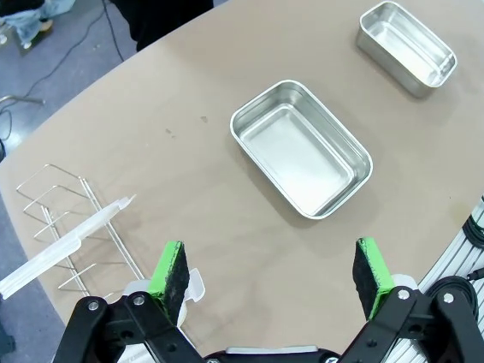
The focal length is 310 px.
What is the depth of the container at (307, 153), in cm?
44.1
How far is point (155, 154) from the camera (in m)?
0.447
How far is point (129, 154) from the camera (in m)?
0.445
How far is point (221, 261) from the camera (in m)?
0.402
